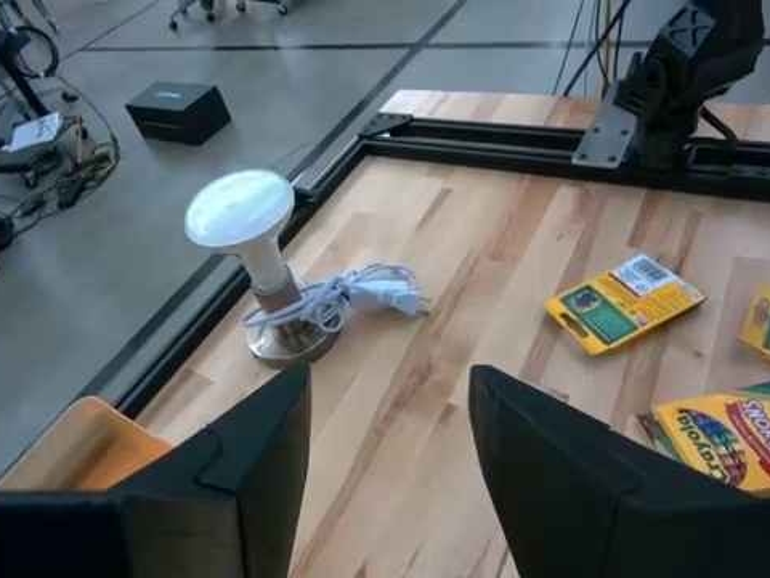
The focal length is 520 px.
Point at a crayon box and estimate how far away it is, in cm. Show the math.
Pixel: (626, 302)
Opposite edges: (566, 331), (679, 277)
Size in pixels = sqrt((679 - 566)^2 + (331 - 277)^2) = 125 px
Physical size ≈ 11.4 cm
Distance = focal length * physical size / size in pixels = 520 * 11.4 / 125 = 47.4 cm
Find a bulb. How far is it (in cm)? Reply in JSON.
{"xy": [241, 217], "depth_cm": 41.7}
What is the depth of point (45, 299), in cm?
224.1
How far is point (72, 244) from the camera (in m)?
2.488
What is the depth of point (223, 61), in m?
3.604
